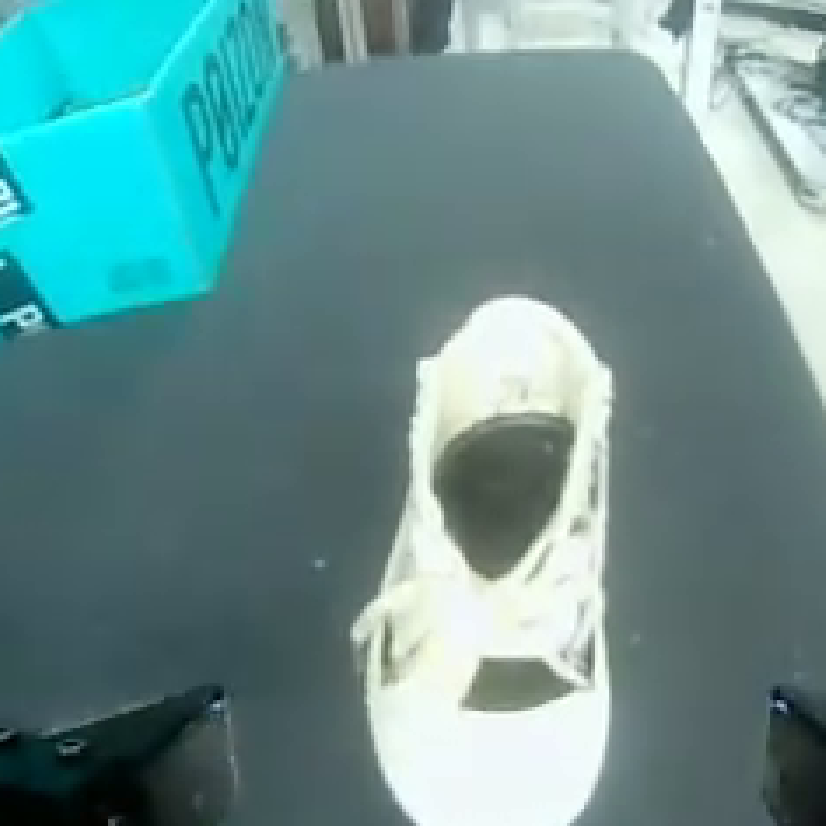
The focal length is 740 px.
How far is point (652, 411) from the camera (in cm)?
40.5
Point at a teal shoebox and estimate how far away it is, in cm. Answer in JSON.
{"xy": [64, 183], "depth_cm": 38.5}
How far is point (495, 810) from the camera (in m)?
0.243
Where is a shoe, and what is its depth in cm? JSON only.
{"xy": [484, 628], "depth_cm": 25.0}
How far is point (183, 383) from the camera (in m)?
0.432
